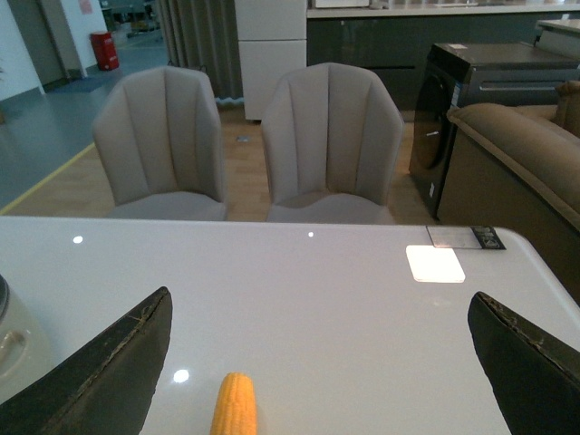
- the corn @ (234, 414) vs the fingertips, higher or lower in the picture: lower
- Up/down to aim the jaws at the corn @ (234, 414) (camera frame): down
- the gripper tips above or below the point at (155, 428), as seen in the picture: above
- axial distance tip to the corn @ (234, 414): 14.4 cm
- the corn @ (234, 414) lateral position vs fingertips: left: 6.6 cm
